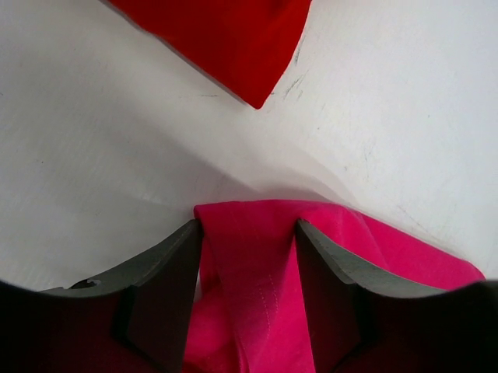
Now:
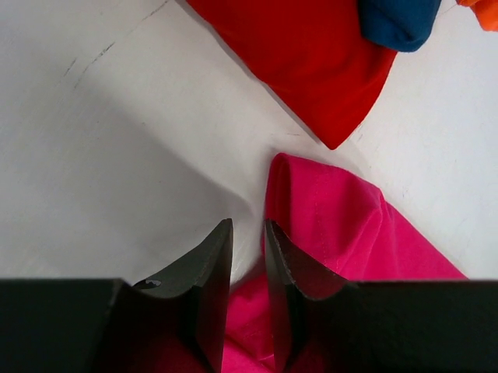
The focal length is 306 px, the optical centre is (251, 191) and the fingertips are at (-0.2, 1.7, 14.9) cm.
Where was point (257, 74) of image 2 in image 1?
[144, 26]
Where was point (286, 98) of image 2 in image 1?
[185, 50]
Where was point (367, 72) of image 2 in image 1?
[273, 6]
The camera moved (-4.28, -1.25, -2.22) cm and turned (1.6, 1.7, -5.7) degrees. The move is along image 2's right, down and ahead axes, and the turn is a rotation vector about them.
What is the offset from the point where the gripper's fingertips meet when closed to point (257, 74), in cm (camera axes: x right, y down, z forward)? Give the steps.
In image 1: (144, 26)
Lens distortion: small
Corrected for the turn = (144, 26) rotated by (-1.6, -1.7, 5.7) degrees = (152, 25)
Shift in x = 152 − 257 = -105 px
Pixels from centre = 152 − 251 = -99 px
Depth = (focal length × move right − pixels from centre × move ahead) / shift = (306 × (-4.28) − (-99) × (-2.22)) / (-105) = (-1309.68 − 219.78) / (-105) = -1529.46 / (-105) = 14.6 cm
Right of the camera = (x − centre x) × depth / focal length = (257 − 251) × 14.6 / 306 = 0.3 cm
Down from the camera = (y − centre y) × depth / focal length = (74 − 191) × 14.6 / 306 = -5.6 cm
Offset = (right, down, depth) − fingertips = (0.3, -5.6, 14.6) − (-0.2, 1.7, 14.9) = (0.5, -7.3, -0.3) cm
Between the fingers? no
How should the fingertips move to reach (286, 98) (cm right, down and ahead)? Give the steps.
In image 1: (185, 50)
Lens distortion: small
Corrected for the turn = (185, 50) rotated by (-1.6, -1.7, 5.7) degrees = (190, 53)
Shift in x = 190 − 286 = -96 px
Pixels from centre = 190 − 251 = -61 px
Depth = (focal length × move right − pixels from centre × move ahead) / shift = (306 × (-4.28) − (-61) × (-2.22)) / (-96) = (-1309.68 − 135.42) / (-96) = -1445.1 / (-96) = 15.1 cm
Right of the camera = (x − centre x) × depth / focal length = (286 − 251) × 15.1 / 306 = 1.7 cm
Down from the camera = (y − centre y) × depth / focal length = (98 − 191) × 15.1 / 306 = -4.6 cm
Offset = (right, down, depth) − fingertips = (1.7, -4.6, 15.1) − (-0.2, 1.7, 14.9) = (1.9, -6.3, 0.2) cm
Between the fingers? no
